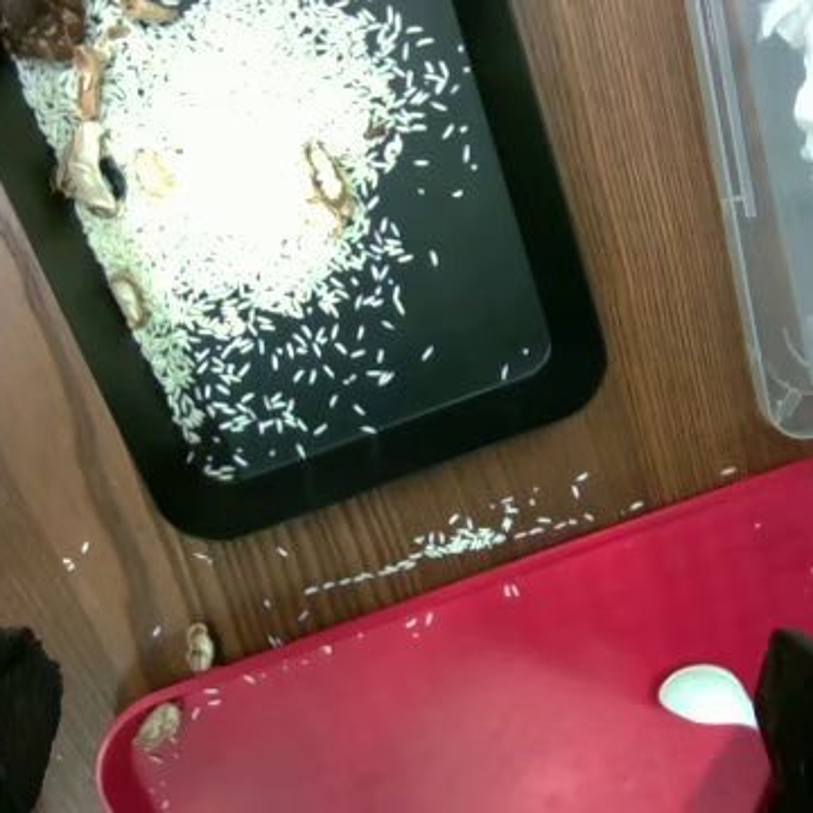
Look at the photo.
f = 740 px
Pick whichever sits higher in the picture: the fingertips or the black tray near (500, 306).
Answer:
the black tray near (500, 306)
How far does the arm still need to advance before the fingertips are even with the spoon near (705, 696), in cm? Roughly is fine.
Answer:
21 centimetres
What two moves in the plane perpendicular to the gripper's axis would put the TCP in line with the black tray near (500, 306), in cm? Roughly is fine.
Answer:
right 4 centimetres, down 3 centimetres
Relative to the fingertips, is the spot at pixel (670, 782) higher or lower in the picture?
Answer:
lower
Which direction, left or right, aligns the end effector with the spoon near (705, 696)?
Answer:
right
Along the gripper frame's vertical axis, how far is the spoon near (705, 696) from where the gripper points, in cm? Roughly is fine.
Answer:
down 23 centimetres
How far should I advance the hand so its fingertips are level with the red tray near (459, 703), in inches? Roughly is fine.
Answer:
8 inches
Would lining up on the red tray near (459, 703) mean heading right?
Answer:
yes
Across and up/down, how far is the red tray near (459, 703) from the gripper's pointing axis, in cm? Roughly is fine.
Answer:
right 3 centimetres, down 22 centimetres
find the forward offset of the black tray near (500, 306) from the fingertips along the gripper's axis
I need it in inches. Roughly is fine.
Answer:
9 inches
